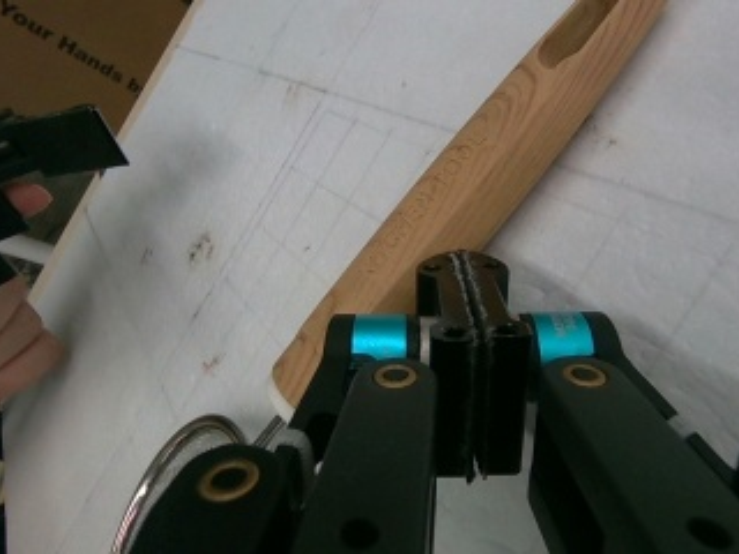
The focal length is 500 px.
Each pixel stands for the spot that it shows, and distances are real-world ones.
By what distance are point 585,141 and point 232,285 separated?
5.09 inches

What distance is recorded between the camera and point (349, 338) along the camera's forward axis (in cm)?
7.7

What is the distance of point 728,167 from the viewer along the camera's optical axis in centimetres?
8.4

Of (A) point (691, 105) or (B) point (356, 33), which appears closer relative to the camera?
(A) point (691, 105)

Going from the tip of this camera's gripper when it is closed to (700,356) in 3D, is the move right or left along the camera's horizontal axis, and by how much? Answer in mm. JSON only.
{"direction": "right", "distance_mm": 37}

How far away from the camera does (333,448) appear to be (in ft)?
0.18

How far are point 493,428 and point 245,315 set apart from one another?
0.386 feet

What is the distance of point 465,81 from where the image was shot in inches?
5.42

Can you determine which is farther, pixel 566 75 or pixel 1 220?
pixel 1 220

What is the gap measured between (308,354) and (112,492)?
0.13 metres

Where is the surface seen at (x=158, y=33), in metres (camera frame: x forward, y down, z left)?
(1.627, -0.770, 0.664)

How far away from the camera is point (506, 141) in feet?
0.34

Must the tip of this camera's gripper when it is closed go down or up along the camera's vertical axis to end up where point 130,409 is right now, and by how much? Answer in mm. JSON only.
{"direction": "down", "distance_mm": 46}

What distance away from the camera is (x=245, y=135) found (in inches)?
8.68

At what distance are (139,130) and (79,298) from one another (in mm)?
112

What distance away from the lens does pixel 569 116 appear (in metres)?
0.10

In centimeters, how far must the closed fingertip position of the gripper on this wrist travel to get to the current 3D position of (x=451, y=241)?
1.8

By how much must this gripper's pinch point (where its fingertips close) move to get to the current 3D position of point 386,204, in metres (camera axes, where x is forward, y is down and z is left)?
(0.031, -0.027, 0.012)

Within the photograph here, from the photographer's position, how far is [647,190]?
0.09 meters

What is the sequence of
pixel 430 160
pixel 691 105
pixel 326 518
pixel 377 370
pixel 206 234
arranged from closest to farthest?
pixel 326 518 → pixel 377 370 → pixel 691 105 → pixel 430 160 → pixel 206 234

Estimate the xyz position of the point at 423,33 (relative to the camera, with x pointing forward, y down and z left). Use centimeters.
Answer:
(15.8, -7.8, -1.7)

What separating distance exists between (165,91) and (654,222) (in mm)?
310

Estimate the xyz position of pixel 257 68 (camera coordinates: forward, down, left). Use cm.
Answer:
(23.7, -9.7, 5.2)

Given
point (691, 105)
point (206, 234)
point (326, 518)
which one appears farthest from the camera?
point (206, 234)

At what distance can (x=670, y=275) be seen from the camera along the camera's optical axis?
8.5 centimetres

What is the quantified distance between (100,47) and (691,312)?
1.85m

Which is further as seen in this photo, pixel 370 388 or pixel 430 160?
pixel 430 160
